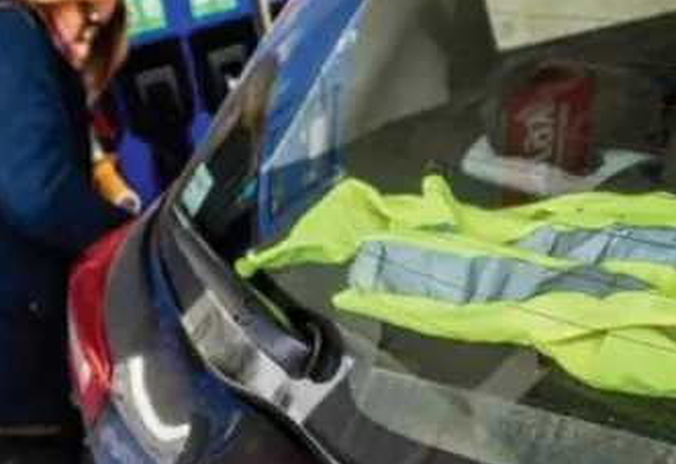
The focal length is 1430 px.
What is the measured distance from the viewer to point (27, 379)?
290cm

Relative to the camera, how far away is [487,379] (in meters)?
1.33

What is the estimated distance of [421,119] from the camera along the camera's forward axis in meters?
1.91

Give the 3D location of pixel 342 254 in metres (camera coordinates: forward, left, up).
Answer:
(1.55, 0.00, -0.02)

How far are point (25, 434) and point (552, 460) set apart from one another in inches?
74.2

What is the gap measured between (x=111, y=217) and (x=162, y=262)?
1147 mm

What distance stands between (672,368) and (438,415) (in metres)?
0.23

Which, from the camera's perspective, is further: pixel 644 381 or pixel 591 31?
pixel 591 31

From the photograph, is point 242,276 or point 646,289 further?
point 242,276

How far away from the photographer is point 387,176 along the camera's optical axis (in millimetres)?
1706

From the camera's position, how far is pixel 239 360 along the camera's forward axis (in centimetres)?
150

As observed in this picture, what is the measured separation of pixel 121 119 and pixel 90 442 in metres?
1.88

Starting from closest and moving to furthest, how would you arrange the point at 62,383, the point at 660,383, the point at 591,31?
the point at 660,383 → the point at 591,31 → the point at 62,383

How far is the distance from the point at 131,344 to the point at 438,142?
0.46 m

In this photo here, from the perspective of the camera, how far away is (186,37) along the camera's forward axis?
11.6ft

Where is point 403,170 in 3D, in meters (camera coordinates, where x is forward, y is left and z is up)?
(1.72, -0.08, 0.07)

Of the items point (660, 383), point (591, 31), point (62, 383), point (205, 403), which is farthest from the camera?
point (62, 383)

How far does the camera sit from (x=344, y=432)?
54.0 inches

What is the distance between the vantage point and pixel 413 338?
1.41 m

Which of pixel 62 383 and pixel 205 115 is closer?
pixel 62 383

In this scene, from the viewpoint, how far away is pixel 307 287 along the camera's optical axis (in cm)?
156

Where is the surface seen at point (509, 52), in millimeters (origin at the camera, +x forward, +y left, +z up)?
(1984, -238, 250)

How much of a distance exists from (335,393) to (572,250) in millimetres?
268
